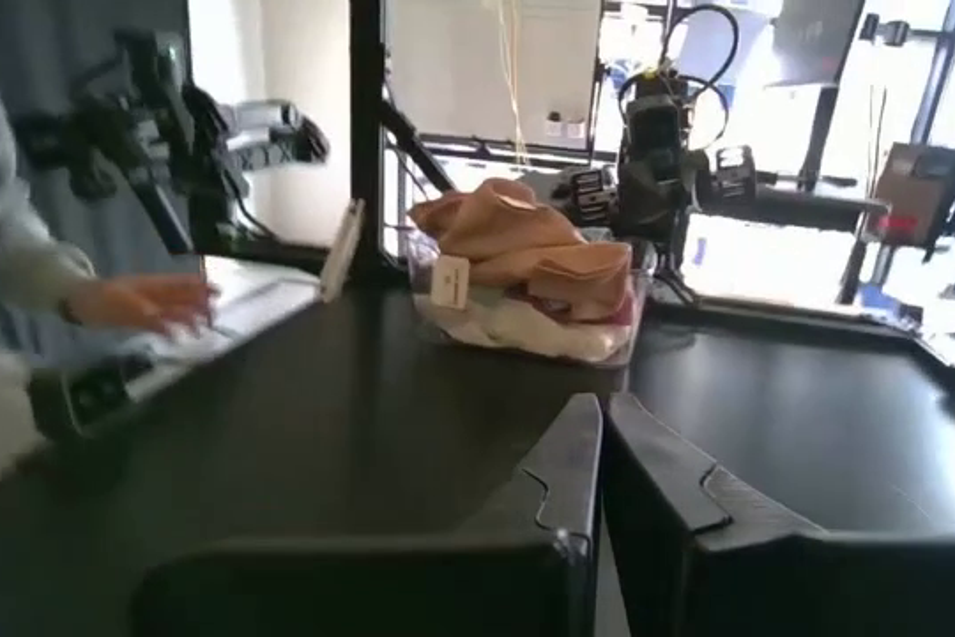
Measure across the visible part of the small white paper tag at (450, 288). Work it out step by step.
True size ≈ 5.3 cm
Edges: (450, 255), (450, 308)
Size in the image = 308 − 255 = 53 px
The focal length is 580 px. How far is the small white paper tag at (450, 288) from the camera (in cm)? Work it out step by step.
Distance from the camera = focal length × true size / size in the image = 580 × 5.3 / 53 = 58.0 cm
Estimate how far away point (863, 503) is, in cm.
41.3
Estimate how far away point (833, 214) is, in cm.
103.7
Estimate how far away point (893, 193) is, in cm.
210.9
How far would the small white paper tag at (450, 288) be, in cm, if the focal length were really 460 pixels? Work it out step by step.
Distance from the camera = focal length × true size / size in the image = 460 × 5.3 / 53 = 46.0 cm
